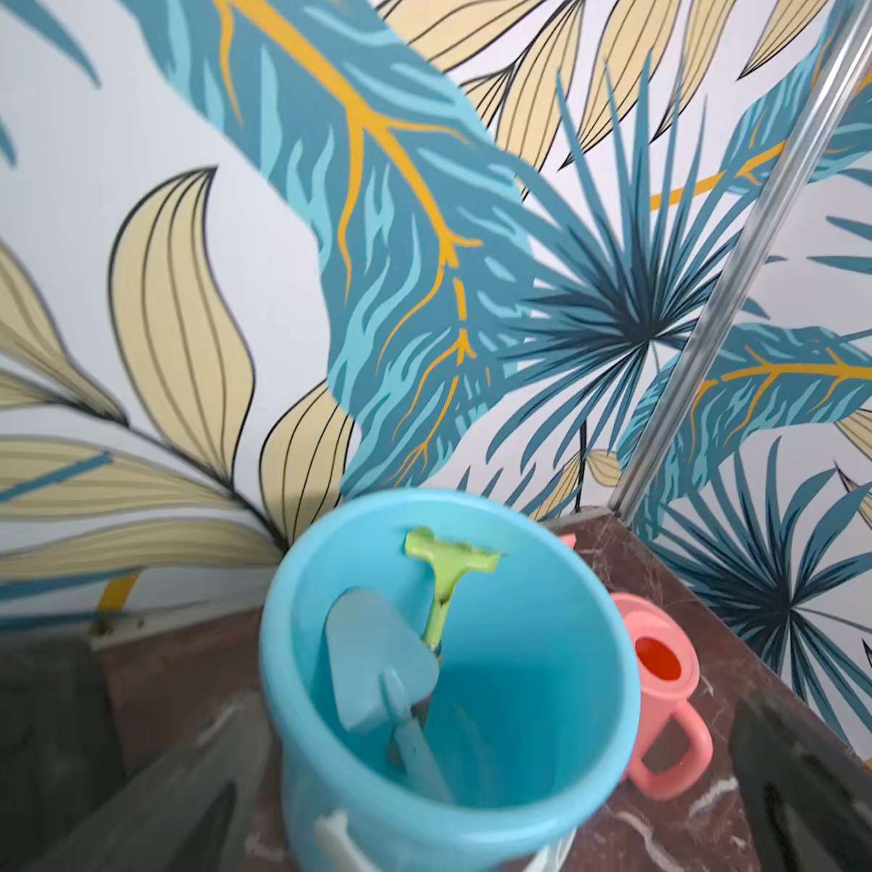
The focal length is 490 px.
Laterally, the blue bucket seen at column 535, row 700 lies away from the gripper tips by 2.8 centimetres to the right.
The approach depth from the fingertips to the blue bucket is about 18.0 centimetres.
